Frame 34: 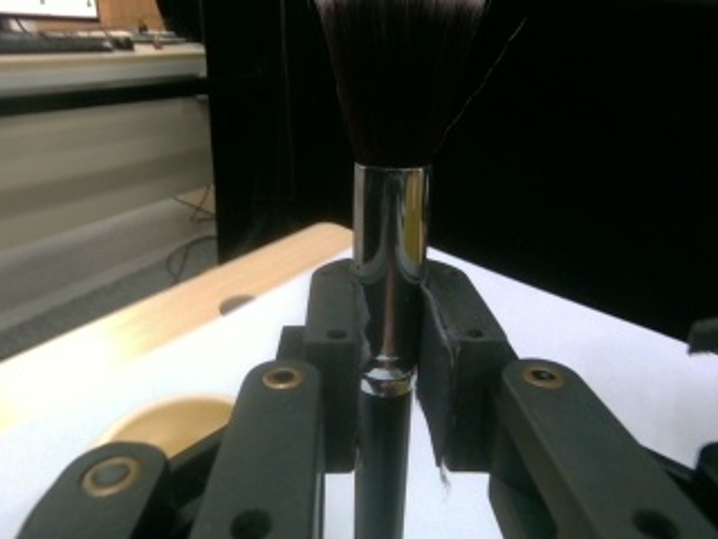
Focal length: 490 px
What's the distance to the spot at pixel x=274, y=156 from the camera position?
The distance between the lens and the spot at pixel x=274, y=156 is 1.48 metres.

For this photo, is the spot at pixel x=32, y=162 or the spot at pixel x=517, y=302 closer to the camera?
Between the spot at pixel x=517, y=302 and the spot at pixel x=32, y=162, the nearer to the camera turns out to be the spot at pixel x=517, y=302.

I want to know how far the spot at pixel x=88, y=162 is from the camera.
Measured from the camera, the spot at pixel x=88, y=162 is 1.40 metres away.

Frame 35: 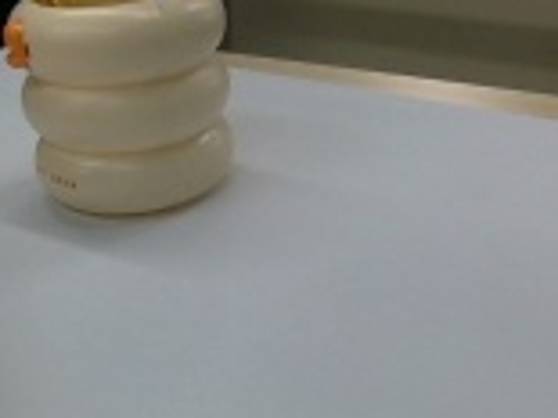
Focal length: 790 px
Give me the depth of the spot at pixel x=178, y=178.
Along the camera's viewing axis, the spot at pixel x=178, y=178 is 0.38 metres out.

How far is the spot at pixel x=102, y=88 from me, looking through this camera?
The depth of the spot at pixel x=102, y=88 is 0.35 metres.

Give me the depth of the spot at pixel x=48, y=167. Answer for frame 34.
The spot at pixel x=48, y=167 appears at a camera distance of 1.31 metres.

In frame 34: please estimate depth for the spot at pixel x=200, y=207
The spot at pixel x=200, y=207 lies at roughly 2.10 metres from the camera.

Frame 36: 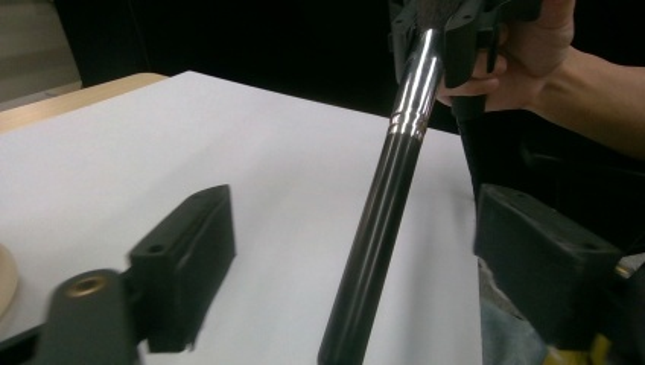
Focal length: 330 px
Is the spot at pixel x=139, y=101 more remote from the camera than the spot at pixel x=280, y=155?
yes

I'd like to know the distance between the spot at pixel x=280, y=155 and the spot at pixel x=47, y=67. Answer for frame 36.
In the real scene, the spot at pixel x=280, y=155 and the spot at pixel x=47, y=67 are separated by 1.56 metres, point to point.

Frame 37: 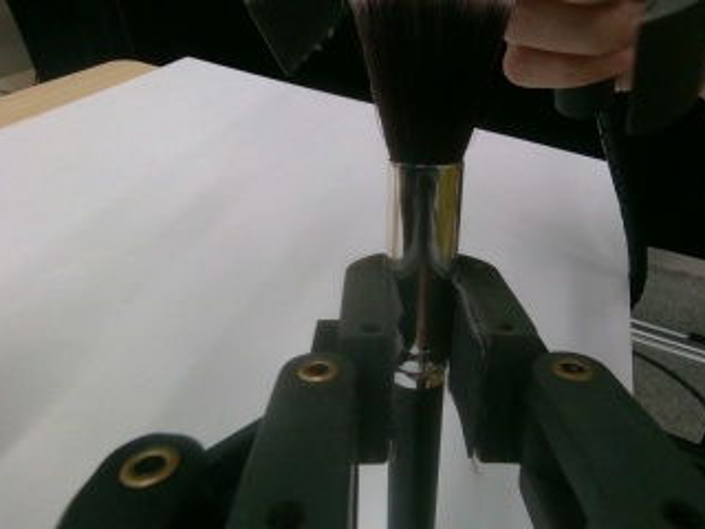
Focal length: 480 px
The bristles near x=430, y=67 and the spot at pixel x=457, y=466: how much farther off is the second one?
The extra depth of the spot at pixel x=457, y=466 over the bristles near x=430, y=67 is 0.13 metres.

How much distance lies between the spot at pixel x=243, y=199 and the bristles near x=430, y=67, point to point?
Going straight from the spot at pixel x=243, y=199 to the bristles near x=430, y=67 covers 0.29 metres.

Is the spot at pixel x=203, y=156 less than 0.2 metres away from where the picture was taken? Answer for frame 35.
no

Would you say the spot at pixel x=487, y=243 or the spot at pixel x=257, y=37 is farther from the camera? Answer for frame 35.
When the spot at pixel x=487, y=243 and the spot at pixel x=257, y=37 are compared by camera distance, the farther is the spot at pixel x=257, y=37.

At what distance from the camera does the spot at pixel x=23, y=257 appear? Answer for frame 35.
In camera coordinates, the spot at pixel x=23, y=257 has a depth of 0.35 metres.

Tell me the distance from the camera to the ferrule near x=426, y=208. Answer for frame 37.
The depth at the ferrule near x=426, y=208 is 0.08 metres.

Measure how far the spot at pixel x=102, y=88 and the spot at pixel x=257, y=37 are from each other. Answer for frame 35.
The distance of the spot at pixel x=102, y=88 from the spot at pixel x=257, y=37 is about 1.57 metres.

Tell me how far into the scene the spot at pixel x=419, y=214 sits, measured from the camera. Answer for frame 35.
The image puts the spot at pixel x=419, y=214 at a depth of 0.37 metres.

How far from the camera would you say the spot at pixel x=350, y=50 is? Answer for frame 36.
The spot at pixel x=350, y=50 sits 0.99 metres from the camera.

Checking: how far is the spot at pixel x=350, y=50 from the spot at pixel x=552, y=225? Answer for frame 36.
The actual distance between the spot at pixel x=350, y=50 and the spot at pixel x=552, y=225 is close to 1.01 metres.

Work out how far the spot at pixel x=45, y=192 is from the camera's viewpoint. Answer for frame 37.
Relative to the camera, the spot at pixel x=45, y=192 sits at a depth of 0.34 metres.

